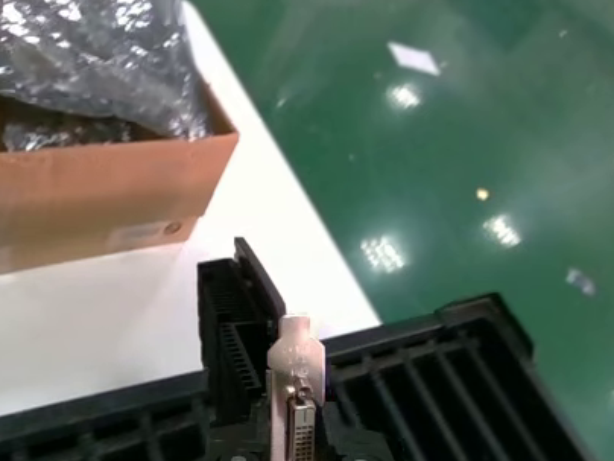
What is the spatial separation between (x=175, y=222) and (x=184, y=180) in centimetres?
7.2

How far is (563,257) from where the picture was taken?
7.778 ft

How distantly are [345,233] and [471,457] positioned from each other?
4.641 ft

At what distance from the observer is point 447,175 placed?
7.792 feet

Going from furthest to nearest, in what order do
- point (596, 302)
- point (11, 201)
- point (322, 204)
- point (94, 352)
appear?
point (596, 302) → point (322, 204) → point (94, 352) → point (11, 201)

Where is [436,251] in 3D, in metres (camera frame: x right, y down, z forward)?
(0.434, 0.069, 2.055)

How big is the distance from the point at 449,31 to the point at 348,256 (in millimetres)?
1980

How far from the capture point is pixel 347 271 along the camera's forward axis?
736 mm

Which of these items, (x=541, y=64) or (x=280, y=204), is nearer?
(x=280, y=204)

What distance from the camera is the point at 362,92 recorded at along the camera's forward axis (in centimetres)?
250.4

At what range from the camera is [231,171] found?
2.502 ft

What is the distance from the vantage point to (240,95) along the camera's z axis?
0.882m

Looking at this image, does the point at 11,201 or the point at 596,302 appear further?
the point at 596,302

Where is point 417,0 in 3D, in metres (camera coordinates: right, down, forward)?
(0.633, -1.325, 3.418)

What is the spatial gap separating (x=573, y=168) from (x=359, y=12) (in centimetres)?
128.1

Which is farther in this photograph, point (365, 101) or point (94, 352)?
point (365, 101)

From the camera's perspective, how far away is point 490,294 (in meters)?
0.571

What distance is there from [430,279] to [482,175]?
2.381 feet

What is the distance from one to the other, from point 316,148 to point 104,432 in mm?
1818

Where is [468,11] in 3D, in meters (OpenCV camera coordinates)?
(0.984, -1.337, 3.638)

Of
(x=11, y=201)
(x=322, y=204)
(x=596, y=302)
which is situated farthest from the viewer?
(x=596, y=302)

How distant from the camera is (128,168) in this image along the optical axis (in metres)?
0.502

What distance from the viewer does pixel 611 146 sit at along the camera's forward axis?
10.642 feet
